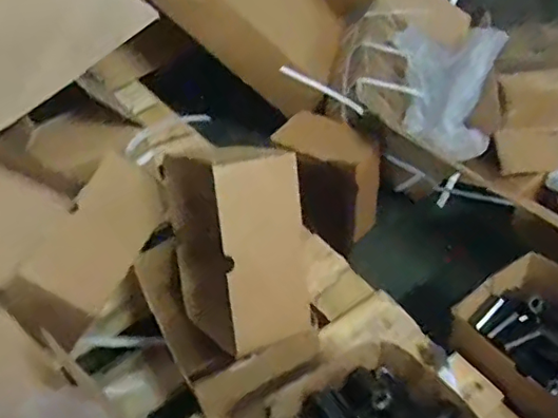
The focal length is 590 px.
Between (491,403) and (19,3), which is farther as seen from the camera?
(19,3)

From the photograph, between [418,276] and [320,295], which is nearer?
[320,295]

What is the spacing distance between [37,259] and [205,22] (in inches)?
18.39

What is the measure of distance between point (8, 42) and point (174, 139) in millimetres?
286

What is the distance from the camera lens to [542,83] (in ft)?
3.116

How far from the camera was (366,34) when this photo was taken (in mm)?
1017

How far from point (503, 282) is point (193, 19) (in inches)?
24.71

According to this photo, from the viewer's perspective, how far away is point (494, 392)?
25.64 inches

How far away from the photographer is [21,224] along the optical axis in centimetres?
72.5

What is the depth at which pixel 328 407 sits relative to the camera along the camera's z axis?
57.5cm

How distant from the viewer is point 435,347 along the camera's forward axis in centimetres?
70.8

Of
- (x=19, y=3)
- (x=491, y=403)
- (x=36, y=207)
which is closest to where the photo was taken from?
(x=491, y=403)

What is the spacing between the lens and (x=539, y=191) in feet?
2.942

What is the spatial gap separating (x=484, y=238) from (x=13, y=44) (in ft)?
2.546

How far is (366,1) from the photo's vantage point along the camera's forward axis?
1168 millimetres

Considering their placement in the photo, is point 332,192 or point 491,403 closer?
point 491,403

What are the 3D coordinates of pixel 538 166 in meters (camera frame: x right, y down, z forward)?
(0.454, -0.074, 1.030)

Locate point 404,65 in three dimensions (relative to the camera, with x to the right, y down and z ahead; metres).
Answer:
(0.202, -0.228, 0.961)

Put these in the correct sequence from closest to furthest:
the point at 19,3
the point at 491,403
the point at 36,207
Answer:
the point at 491,403, the point at 36,207, the point at 19,3

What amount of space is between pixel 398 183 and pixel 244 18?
353mm

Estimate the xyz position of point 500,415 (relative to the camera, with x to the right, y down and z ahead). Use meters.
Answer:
(0.244, 0.227, 0.632)

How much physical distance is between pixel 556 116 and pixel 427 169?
253 mm

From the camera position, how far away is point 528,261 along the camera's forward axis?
2.348 feet
